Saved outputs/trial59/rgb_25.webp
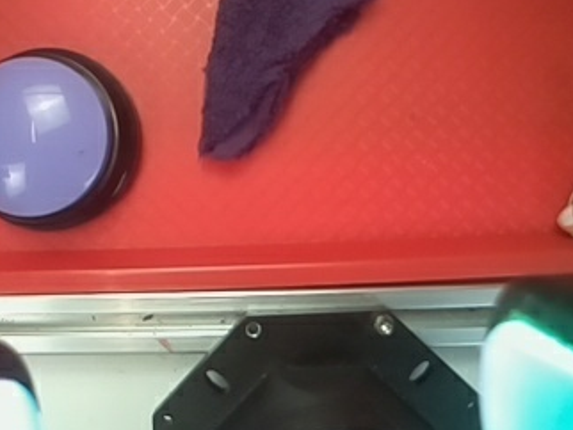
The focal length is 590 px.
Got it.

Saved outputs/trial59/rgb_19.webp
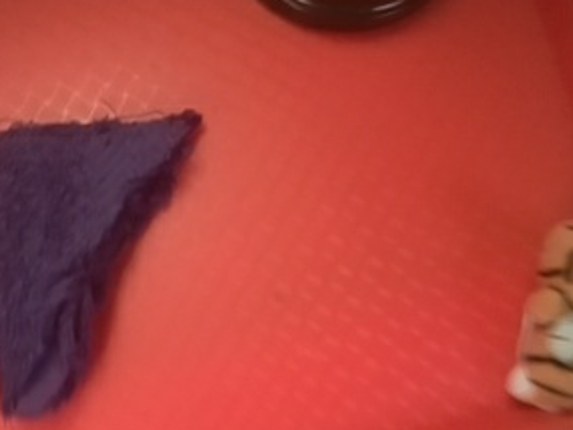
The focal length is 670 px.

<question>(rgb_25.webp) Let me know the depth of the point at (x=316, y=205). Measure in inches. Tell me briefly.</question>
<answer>Around 11.4 inches.</answer>
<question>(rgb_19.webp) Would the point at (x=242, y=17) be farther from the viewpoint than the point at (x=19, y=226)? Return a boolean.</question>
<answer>true</answer>
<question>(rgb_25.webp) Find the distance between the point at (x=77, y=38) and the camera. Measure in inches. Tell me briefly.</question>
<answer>11.0 inches, roughly.</answer>
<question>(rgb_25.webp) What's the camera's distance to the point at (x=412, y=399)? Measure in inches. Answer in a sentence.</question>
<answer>The depth is 10.8 inches.</answer>
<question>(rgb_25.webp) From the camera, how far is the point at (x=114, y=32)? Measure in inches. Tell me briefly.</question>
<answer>Looks like 11.1 inches.</answer>
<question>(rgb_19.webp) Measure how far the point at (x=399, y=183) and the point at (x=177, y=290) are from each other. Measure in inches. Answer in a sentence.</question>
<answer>That's roughly 3.5 inches.</answer>
